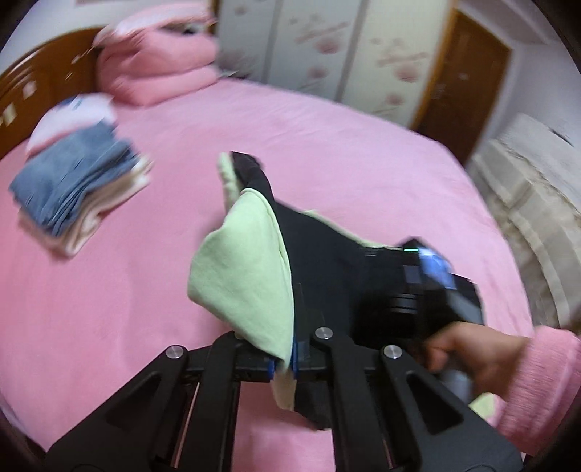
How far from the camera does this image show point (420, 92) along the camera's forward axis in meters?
1.849

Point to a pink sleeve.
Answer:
(546, 387)

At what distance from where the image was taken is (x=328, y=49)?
180.5 centimetres

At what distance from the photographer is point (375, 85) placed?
1971 millimetres

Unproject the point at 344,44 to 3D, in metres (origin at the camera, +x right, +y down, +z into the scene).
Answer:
(0.622, -2.051, 1.724)

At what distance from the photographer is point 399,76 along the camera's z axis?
1.806 m

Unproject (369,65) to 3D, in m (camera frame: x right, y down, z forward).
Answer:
(0.909, -1.851, 1.818)

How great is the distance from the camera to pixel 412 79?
5.842 ft

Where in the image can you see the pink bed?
(327,145)

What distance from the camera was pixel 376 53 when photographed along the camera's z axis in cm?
169.8

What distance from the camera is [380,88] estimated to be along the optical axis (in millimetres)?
1975

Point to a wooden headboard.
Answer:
[29,94]

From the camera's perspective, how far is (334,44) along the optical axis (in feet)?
5.726
